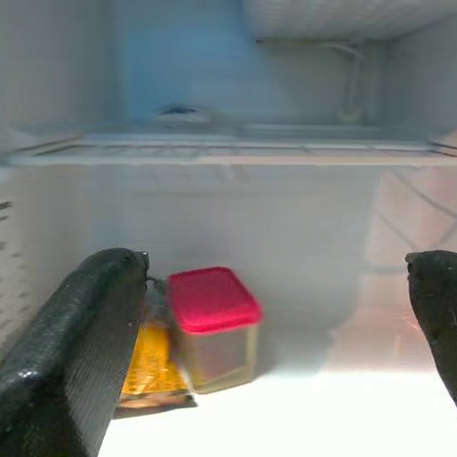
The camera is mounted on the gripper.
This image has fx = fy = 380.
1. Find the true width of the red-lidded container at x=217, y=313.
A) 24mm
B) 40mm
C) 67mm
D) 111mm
C
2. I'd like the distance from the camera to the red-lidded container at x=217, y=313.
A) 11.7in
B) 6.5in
A
